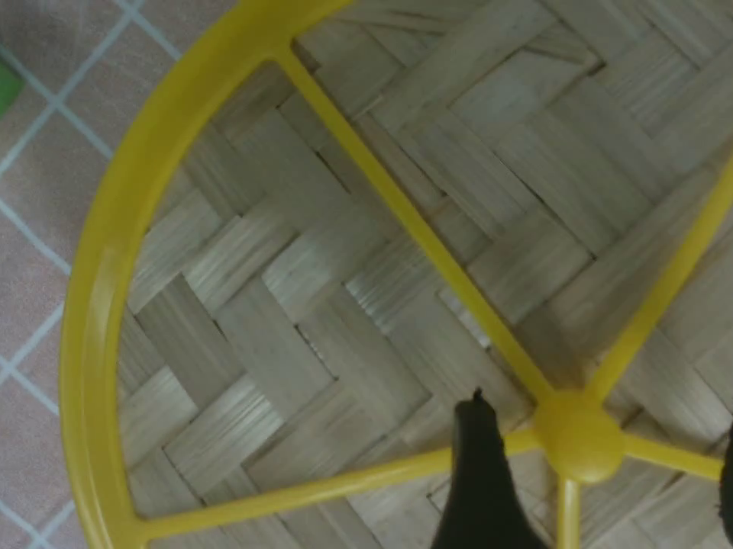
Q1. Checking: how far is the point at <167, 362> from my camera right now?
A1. Its depth is about 20.2 cm.

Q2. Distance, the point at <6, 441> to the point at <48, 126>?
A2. I'd say 11.5 cm.

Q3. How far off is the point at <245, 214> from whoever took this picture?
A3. Roughly 20.0 cm from the viewpoint.

